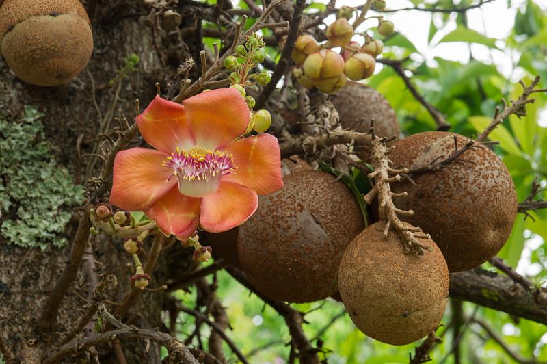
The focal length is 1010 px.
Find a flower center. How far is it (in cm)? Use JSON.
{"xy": [199, 170], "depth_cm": 71.0}
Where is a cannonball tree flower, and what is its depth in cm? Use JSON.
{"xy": [196, 165], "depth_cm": 70.8}
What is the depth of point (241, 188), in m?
0.720
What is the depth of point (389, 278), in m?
0.720
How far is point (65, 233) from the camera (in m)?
0.913
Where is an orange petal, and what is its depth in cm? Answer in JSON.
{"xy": [139, 178], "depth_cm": 70.6}
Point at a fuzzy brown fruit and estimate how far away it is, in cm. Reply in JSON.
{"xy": [458, 197], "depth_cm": 79.3}
